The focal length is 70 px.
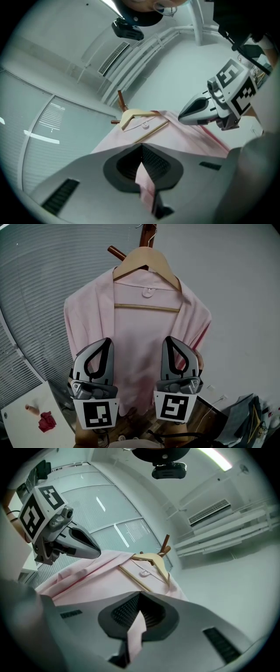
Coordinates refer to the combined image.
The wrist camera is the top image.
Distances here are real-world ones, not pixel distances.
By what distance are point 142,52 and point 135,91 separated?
2.790 feet

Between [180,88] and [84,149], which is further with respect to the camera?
[180,88]

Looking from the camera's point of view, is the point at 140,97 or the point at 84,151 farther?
the point at 140,97

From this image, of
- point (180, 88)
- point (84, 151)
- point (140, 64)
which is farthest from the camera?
point (140, 64)

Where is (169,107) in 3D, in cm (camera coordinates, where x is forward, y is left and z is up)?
(100.2, -45.7, 7.2)

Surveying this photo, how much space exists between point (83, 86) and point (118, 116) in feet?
3.374

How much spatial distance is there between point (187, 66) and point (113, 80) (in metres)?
1.465

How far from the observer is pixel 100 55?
0.960 metres

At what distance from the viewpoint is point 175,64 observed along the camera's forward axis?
111.6cm

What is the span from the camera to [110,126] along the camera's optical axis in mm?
934

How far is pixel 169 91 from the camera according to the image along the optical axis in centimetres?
107.3

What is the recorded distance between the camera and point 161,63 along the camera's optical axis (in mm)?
1310

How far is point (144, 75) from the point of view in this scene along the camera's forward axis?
4.878ft

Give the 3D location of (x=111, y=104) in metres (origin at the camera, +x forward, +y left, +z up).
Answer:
(1.416, 0.658, 0.172)

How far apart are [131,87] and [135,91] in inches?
8.17

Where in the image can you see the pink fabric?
[146,184]

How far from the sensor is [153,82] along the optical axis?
1.292 metres

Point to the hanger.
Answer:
(130,115)

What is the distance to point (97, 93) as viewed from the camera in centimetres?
143.2
